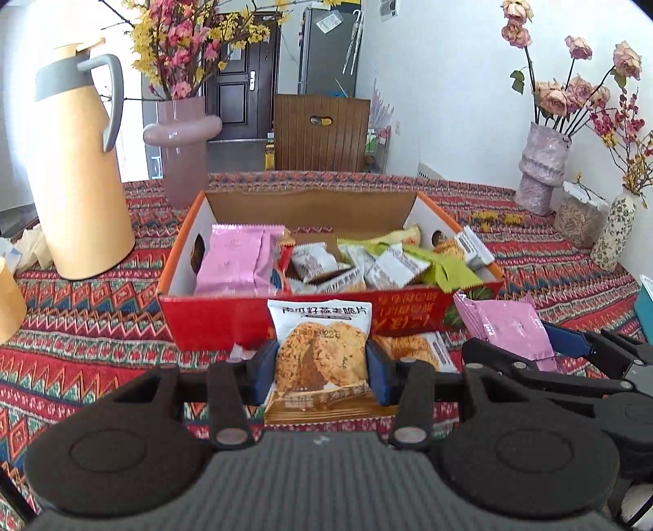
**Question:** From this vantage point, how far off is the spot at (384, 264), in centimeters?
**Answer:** 30.0cm

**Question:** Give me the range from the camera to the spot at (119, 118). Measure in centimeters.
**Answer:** 26.7cm

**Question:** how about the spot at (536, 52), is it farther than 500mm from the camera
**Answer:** yes

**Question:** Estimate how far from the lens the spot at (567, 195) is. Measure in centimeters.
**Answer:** 54.1cm

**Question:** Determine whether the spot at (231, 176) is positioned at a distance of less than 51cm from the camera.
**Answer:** no

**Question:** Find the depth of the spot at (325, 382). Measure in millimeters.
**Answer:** 130mm

